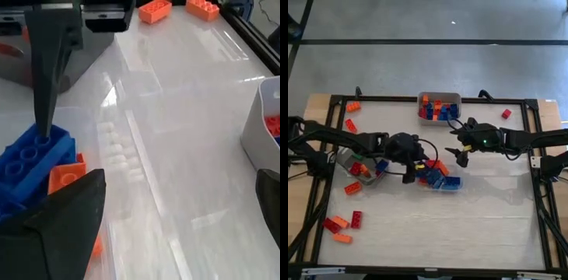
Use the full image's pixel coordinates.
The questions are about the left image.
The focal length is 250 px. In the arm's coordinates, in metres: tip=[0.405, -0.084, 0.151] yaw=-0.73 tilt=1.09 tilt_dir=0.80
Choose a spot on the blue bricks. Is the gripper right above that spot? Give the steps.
Blue bricks: pixel (23, 166)
Where the gripper would land: (155, 275)
Gap right in the image ≈ -0.109 m
Gap up in the image ≈ 0.058 m
Image right, in the arm's axes = (cos(yaw), sin(yaw)) = (cos(-0.73), sin(-0.73)) = (0.745, -0.667)
Image up, in the arm's axes = (-sin(yaw), cos(yaw)) = (0.667, 0.745)
Move = gap right × image right + gap up × image up = -0.109 × (0.745, -0.667) + 0.058 × (0.667, 0.745) = (-0.043, 0.116) m
Goal = tip + move = (0.405, -0.084) + (-0.043, 0.116) = (0.362, 0.032) m
Length of the move = √((-0.043)² + 0.116²) = 0.124 m
Lined up (within 0.02 m)? 0.124 ≥ 0.02, so no
